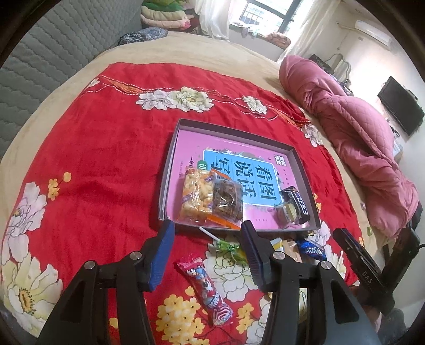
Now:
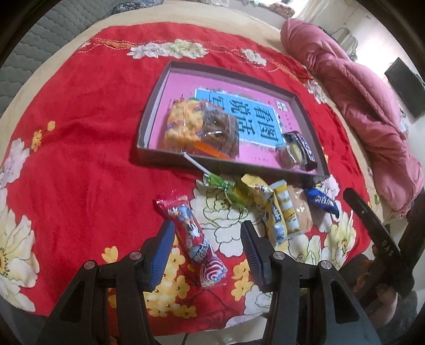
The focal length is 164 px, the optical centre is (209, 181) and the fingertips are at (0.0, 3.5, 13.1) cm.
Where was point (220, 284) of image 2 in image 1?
[228, 323]
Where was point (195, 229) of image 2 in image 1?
[209, 284]
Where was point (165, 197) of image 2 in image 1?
[184, 260]
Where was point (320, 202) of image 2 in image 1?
[311, 252]
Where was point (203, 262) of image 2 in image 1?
[215, 308]
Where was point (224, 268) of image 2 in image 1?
[231, 311]
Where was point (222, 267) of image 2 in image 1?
[230, 310]
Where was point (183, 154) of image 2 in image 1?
[198, 226]
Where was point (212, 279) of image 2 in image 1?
[221, 320]
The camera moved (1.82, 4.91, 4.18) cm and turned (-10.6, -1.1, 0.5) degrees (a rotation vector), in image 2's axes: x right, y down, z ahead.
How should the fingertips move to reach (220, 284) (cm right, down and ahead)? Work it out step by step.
Match in image 1: (228, 323)
Lens distortion: too large to triangulate
Depth ~ 14.4 cm
Right of the camera ~ 1.1 cm
Down from the camera ~ 10.5 cm
Offset = (right, down, depth) - fingertips = (1.1, 10.5, 14.4) - (0.0, 3.5, 13.1) = (1.1, 7.0, 1.3) cm
Is that point where the fingertips would close? no
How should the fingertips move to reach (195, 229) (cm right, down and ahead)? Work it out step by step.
Match in image 1: (209, 284)
Lens distortion: large, but it has little effect on this depth
Corrected for the turn = (209, 284) rotated by (10.6, 1.1, -0.5) degrees = (213, 246)
Disparity in x = 213 - 195 = 18 px
Pixels from centre = 213 - 209 = 4 px
Depth = (focal length * move right - pixels from centre * move ahead) / disparity = (164 * 1.82 - 4 * 4.18) / 18 = (298.48 - 16.72) / 18 = 281.76 / 18 = 15.7 cm
Right of the camera = (x - centre x) * depth / focal length = (195 - 209) * 15.7 / 164 = -1.3 cm
Down from the camera = (y - centre y) * depth / focal length = (229 - 181) * 15.7 / 164 = 4.6 cm
Offset = (right, down, depth) - fingertips = (-1.3, 4.6, 15.7) - (0.0, 3.5, 13.1) = (-1.3, 1.1, 2.6) cm
Is that point where the fingertips would close? no
